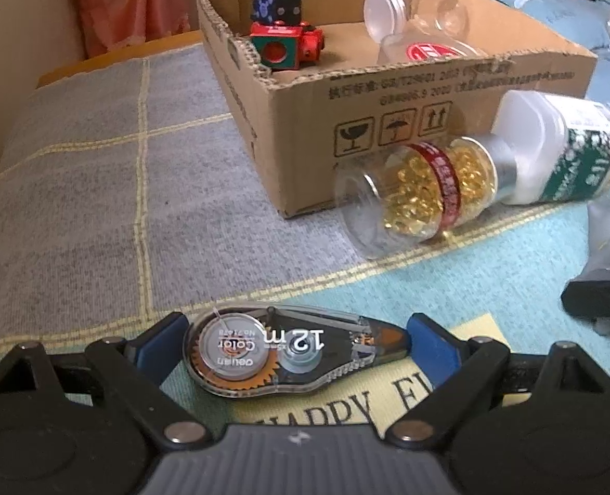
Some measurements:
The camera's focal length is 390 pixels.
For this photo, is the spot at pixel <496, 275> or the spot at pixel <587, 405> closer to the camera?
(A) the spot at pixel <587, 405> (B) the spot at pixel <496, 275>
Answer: (A)
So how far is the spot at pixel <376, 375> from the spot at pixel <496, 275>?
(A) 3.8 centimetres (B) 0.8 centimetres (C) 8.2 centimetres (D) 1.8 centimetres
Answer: (C)
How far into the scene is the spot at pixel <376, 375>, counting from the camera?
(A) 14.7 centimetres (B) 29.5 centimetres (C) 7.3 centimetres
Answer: (A)
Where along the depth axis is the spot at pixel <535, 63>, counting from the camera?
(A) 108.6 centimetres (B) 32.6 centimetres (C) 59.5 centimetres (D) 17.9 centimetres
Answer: (D)
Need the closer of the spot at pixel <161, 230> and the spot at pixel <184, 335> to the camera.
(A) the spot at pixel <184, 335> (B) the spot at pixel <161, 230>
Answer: (A)
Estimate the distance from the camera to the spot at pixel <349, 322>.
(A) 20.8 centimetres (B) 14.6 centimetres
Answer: (B)
